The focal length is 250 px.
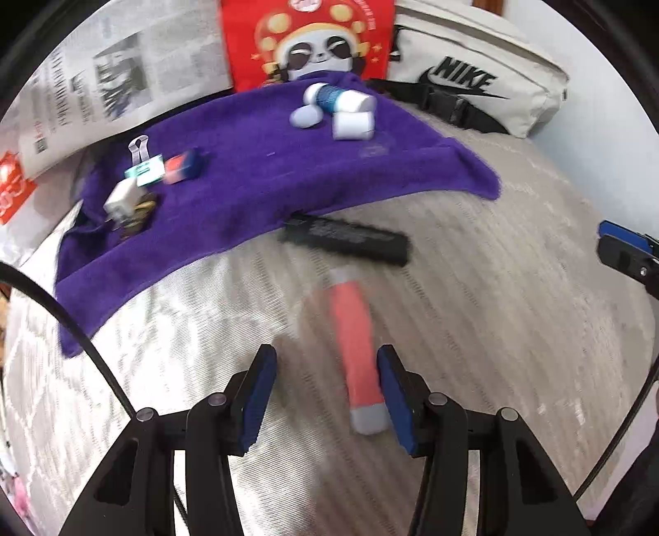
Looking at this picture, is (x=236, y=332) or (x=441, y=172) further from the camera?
(x=441, y=172)

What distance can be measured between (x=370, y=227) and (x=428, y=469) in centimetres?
13.1

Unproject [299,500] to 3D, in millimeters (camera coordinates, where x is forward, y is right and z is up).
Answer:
(87, -12, -101)

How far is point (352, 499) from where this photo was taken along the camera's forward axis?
0.087 metres

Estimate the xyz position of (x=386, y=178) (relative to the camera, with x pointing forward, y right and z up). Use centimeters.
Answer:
(15.7, 4.2, 7.2)

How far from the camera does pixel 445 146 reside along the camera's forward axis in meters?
0.157

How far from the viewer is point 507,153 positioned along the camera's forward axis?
0.238 m

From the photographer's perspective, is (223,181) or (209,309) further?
(223,181)

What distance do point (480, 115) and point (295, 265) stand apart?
1.115 ft

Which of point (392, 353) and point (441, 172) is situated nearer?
point (392, 353)

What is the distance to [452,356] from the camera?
0.397ft

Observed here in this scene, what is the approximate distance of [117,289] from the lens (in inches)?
4.99

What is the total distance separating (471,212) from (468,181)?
30 mm

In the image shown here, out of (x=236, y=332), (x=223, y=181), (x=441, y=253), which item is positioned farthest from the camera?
(x=223, y=181)

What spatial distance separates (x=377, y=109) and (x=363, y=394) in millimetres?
264

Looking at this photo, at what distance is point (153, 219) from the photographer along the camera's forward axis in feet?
0.544

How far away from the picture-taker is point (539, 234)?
0.166m

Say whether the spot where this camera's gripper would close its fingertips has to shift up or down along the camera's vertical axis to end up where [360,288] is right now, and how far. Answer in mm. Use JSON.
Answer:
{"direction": "up", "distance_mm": 33}

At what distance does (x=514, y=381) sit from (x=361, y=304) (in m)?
0.105

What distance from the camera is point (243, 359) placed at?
0.400 ft

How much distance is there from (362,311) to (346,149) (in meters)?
0.156

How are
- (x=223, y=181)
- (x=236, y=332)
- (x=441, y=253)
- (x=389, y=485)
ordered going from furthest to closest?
(x=223, y=181) → (x=441, y=253) → (x=236, y=332) → (x=389, y=485)

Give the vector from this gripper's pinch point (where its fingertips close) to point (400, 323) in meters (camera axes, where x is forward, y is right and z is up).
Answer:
(0.001, 0.040, 0.014)

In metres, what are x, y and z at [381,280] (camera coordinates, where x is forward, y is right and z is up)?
(0.144, 0.032, 0.003)

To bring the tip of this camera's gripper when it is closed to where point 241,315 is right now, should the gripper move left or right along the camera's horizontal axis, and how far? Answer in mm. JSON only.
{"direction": "left", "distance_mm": 46}

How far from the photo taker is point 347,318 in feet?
0.403

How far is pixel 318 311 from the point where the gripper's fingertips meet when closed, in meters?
0.022
